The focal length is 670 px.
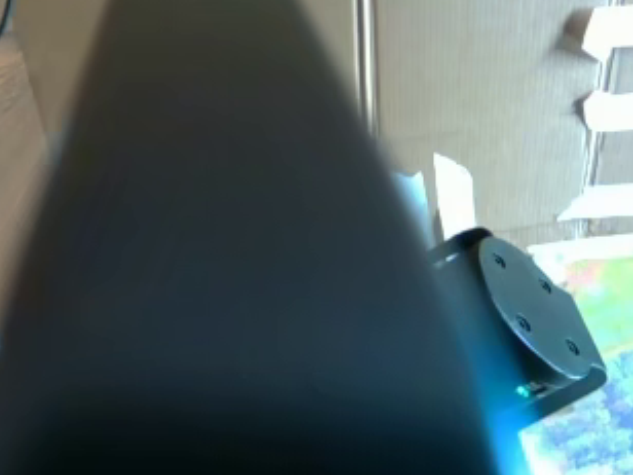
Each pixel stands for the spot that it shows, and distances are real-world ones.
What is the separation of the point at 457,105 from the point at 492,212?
181 millimetres

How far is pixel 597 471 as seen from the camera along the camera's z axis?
1.356 metres

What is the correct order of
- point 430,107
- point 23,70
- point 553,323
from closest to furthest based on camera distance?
point 553,323
point 23,70
point 430,107

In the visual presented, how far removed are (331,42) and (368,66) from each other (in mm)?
61

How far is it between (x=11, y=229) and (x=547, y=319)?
0.603 meters

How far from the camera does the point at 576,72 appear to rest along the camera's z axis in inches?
38.03

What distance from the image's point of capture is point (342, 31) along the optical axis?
0.898 metres

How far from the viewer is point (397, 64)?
36.57 inches

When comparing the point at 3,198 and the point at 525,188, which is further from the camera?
the point at 525,188

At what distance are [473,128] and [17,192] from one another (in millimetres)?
619

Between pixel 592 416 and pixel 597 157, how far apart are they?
0.508 m

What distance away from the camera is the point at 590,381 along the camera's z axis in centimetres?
25.6

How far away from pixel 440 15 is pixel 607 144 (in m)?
0.313

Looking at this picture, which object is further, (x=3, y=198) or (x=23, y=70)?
(x=23, y=70)

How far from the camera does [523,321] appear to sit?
238mm

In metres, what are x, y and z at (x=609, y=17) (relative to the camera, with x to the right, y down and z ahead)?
(0.361, -0.276, 0.935)

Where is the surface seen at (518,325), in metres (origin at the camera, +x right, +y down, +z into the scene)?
(0.064, 0.029, 0.232)

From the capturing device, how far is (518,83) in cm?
96.4

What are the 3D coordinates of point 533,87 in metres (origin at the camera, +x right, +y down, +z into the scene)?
(0.281, -0.199, 0.968)

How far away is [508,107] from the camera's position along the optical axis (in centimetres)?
97.8

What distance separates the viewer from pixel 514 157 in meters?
1.016

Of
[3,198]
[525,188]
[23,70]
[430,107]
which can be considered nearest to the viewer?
[3,198]

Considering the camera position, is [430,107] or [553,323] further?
[430,107]
